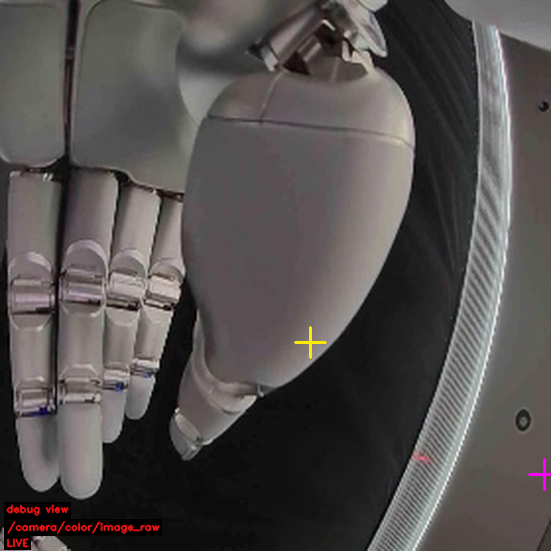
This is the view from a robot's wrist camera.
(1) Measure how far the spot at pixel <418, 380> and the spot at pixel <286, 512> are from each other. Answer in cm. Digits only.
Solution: 63.4
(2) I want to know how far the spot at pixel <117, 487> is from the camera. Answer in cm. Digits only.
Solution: 46.8
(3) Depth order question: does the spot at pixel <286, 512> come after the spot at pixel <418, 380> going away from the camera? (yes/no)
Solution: no
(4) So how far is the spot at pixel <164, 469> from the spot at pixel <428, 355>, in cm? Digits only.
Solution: 98.3
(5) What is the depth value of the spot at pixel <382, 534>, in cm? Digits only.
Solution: 95.8
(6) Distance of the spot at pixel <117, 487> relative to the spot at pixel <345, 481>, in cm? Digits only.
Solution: 72.0
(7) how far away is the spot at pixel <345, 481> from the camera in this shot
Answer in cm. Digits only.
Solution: 79.8
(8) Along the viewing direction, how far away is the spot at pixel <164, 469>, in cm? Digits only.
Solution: 50.8
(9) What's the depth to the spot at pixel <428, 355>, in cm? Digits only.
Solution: 97.6
